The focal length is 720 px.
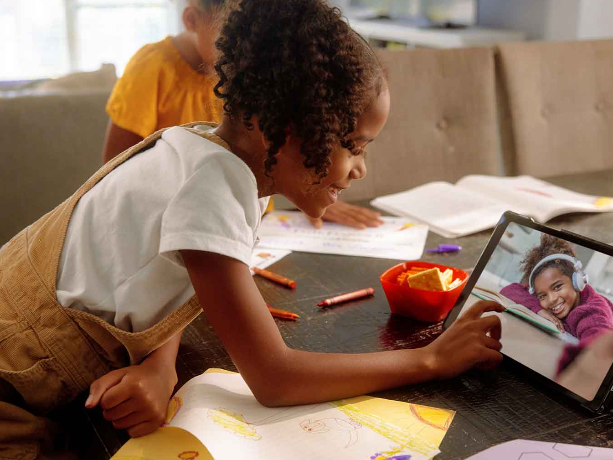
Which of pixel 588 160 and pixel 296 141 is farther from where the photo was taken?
pixel 588 160

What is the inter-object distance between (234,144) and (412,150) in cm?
127

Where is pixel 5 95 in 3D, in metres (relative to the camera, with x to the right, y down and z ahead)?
(-1.04, -0.46, 2.50)

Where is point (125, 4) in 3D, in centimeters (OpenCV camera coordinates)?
(-143, -179, 574)

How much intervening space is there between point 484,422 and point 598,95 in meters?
1.84

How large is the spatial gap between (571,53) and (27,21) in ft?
15.0

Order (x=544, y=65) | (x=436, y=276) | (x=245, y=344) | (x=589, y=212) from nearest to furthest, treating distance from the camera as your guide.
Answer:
(x=245, y=344), (x=436, y=276), (x=589, y=212), (x=544, y=65)

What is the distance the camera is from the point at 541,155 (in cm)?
227

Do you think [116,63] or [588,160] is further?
[116,63]

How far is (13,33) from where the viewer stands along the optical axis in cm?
555

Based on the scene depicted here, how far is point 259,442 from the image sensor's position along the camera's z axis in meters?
0.72

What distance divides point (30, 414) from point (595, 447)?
60 centimetres

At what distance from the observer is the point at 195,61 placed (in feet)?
5.34

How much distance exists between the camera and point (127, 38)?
5.85 m

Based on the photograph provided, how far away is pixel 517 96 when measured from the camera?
86.7 inches

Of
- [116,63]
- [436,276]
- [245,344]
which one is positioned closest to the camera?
[245,344]

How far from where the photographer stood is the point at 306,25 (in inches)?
31.2

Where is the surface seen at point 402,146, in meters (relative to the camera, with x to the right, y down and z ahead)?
(0.28, -0.24, 2.08)

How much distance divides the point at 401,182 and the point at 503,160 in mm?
448

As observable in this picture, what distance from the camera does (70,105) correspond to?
2514mm

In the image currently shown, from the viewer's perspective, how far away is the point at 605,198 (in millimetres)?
1547

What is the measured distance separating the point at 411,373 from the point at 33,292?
1.51 ft
